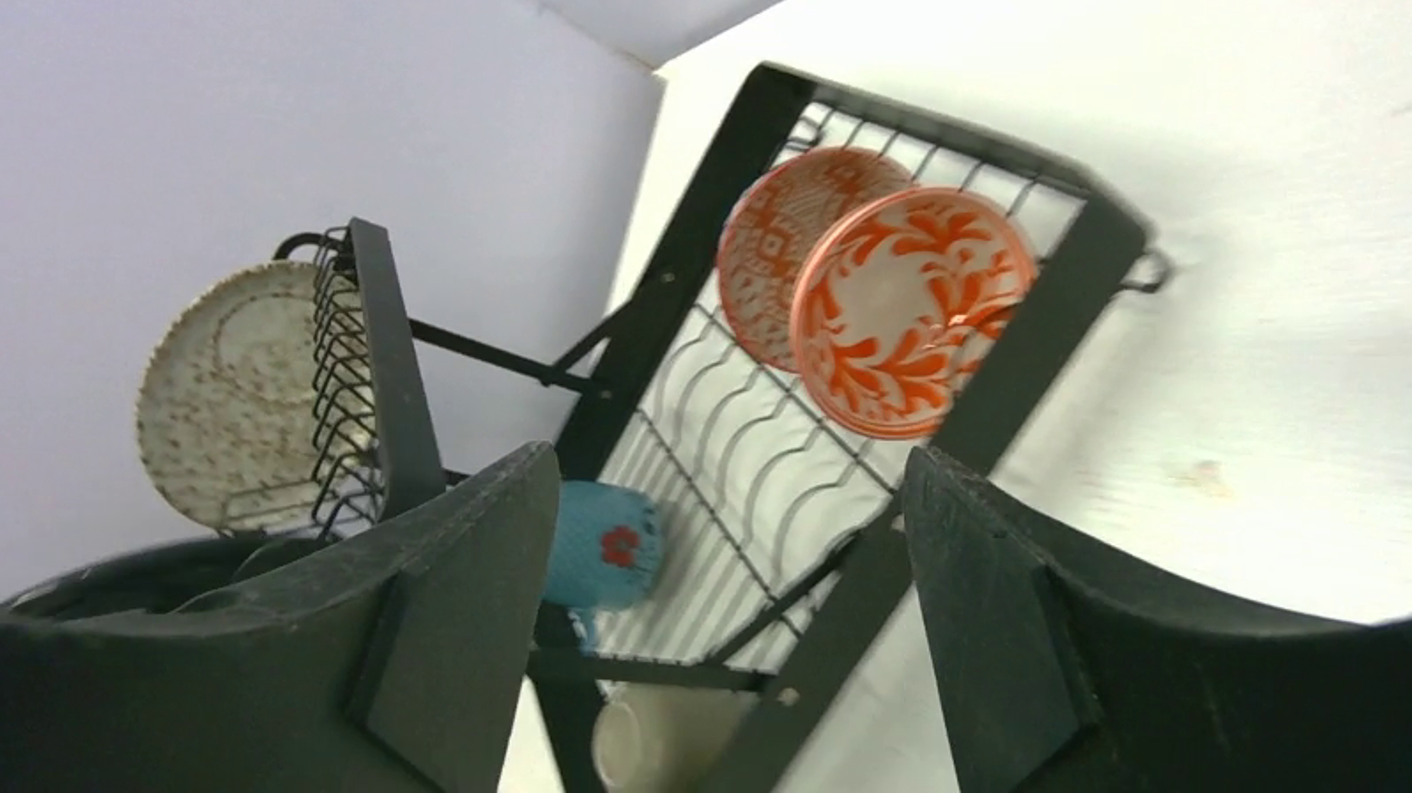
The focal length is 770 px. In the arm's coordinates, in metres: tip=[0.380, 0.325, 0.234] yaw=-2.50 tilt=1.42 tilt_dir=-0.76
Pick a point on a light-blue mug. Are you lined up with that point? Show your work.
Light-blue mug: at (598, 542)
Going straight down, the gripper lands at: (1174, 600)
Offset right in the image ~ -0.296 m
Offset up in the image ~ 0.068 m
Image right, in the arm's axes = (cos(yaw), sin(yaw)) = (cos(-2.50), sin(-2.50)) = (-0.801, -0.598)
Image up, in the arm's axes = (-sin(yaw), cos(yaw)) = (0.598, -0.801)
Move = offset right * image right + offset up * image up = -0.296 * (-0.801, -0.598) + 0.068 * (0.598, -0.801) = (0.278, 0.123) m
New position = tip + move = (0.380, 0.325) + (0.278, 0.123) = (0.658, 0.448) m
Distance to move = sqrt(0.278**2 + 0.123**2) = 0.304 m
Lined up (within 0.02 m)? 0.304 >= 0.02, so no
